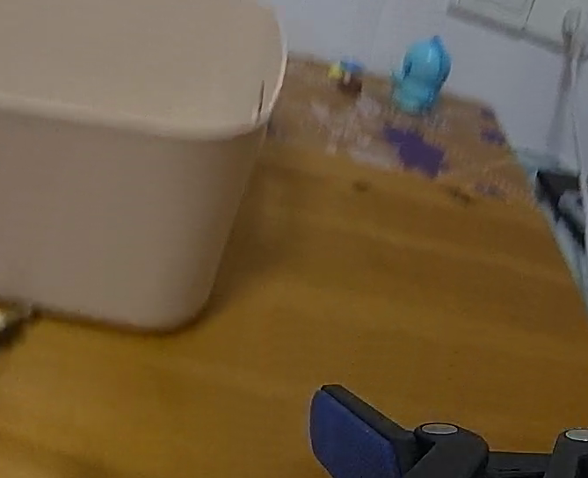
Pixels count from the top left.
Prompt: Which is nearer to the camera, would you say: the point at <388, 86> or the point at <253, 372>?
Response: the point at <253, 372>

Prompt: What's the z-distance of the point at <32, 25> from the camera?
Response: 15.7 in

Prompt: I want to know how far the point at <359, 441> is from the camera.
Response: 4.7 in

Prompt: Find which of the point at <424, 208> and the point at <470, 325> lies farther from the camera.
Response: the point at <424, 208>

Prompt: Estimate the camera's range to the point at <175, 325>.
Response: 12.0 in

